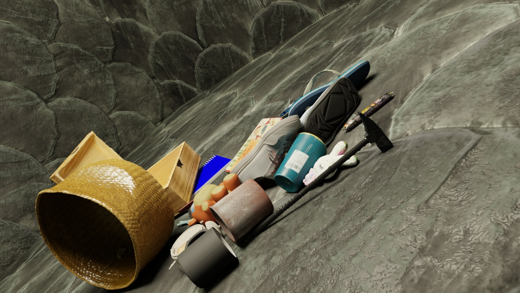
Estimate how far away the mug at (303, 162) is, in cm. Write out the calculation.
Opposite edges: (318, 137), (280, 187)
Real span parallel to the image plane ≈ 13.9 cm
Apparent span = √((318 - 280)² + (187 - 137)²) = 63 px
Focal length ≈ 370 px
Depth = focal length × real span / apparent span = 370 × 13.9 / 63 = 81.6 cm
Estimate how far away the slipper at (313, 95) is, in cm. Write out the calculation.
Opposite edges: (286, 109), (369, 68)
Real span parallel to the image plane ≈ 26.5 cm
Apparent span = √((369 - 286)² + (109 - 68)²) = 93 px
Depth = focal length × real span / apparent span = 370 × 26.5 / 93 = 105.4 cm
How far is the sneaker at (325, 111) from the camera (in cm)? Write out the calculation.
Opposite edges: (345, 77), (302, 132)
Real span parallel to the image plane ≈ 18.4 cm
Apparent span = √((345 - 302)² + (132 - 77)²) = 70 px
Depth = focal length × real span / apparent span = 370 × 18.4 / 70 = 97.3 cm
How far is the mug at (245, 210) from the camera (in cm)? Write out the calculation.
Opposite edges: (220, 226), (265, 191)
Real span parallel to the image plane ≈ 12.0 cm
Apparent span = √((265 - 220)² + (226 - 191)²) = 57 px
Depth = focal length × real span / apparent span = 370 × 12.0 / 57 = 77.9 cm
